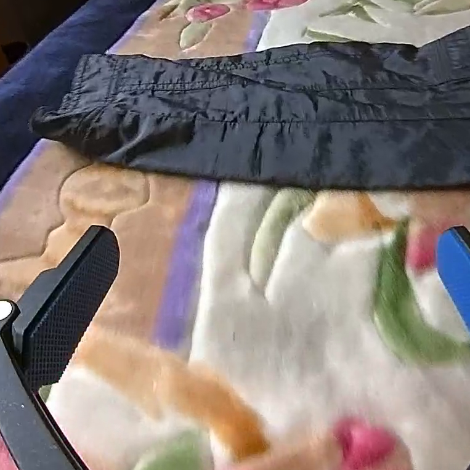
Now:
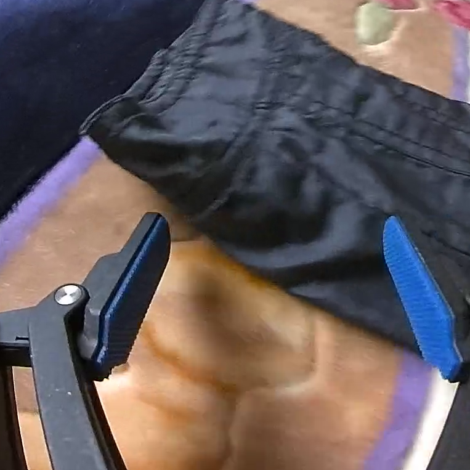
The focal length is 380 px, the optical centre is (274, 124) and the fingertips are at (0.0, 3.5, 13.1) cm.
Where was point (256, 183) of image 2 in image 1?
[101, 121]
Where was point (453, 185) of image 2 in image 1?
[215, 93]
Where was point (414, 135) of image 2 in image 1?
[189, 79]
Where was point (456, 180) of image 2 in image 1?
[217, 90]
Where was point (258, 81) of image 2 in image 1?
[107, 86]
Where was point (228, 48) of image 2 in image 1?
[92, 78]
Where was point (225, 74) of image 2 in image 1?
[93, 90]
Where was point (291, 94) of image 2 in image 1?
[123, 86]
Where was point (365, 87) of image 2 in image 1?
[162, 68]
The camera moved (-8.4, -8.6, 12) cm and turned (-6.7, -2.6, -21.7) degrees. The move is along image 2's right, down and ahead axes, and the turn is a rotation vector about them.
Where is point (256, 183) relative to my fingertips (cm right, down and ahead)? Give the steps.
In image 1: (101, 121)
Lens distortion: significant, but it mostly cancels in the depth
With the camera's turn undone = (101, 121) rotated by (6.7, 2.6, 21.7) degrees = (140, 17)
Disparity in y = 17 - 183 = -166 px
Pixels from centre = 17 - 124 = -107 px
Depth = (focal length * move down - pixels from centre * move ahead) / disparity = (380 * (-8.6) - (-107) * 12) / (-166) = (-3268 - (-1284)) / (-166) = -1984 / (-166) = 12.0 cm
Right of the camera = (x - centre x) * depth / focal length = (256 - 274) * 12.0 / 380 = -0.6 cm
Down from the camera = (y - centre y) * depth / focal length = (183 - 124) * 12.0 / 380 = 1.9 cm
From the fingertips = (right, down, depth) - fingertips = (-0.6, 1.9, 12.0) - (0.0, 3.5, 13.1) = (-0.6, -1.6, -1.1) cm
Is that point where the fingertips would close? no
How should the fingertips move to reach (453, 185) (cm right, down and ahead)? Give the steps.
In image 1: (215, 93)
Lens distortion: too large to triangulate
Depth by eye ~ 13.7 cm
Right of the camera ~ 7.0 cm
Down from the camera ~ 2.4 cm
From the fingertips = (right, down, depth) - fingertips = (7.0, 2.4, 13.7) - (0.0, 3.5, 13.1) = (7.0, -1.1, 0.6) cm
Is that point where the fingertips would close? no
